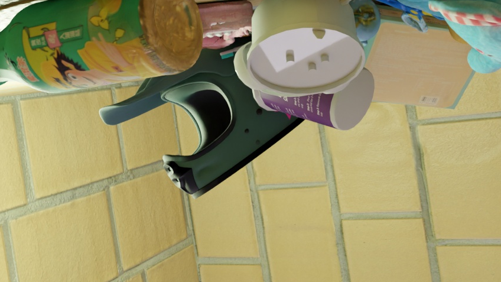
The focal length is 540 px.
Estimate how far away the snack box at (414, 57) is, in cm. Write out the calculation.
Endpoints: (366, 66), (469, 66)
Real span ≈ 14.8 cm
Span in the image = 469 - 366 = 103 px
Depth = focal length · real span / span in the image = 540 · 14.8 / 103 = 77.6 cm
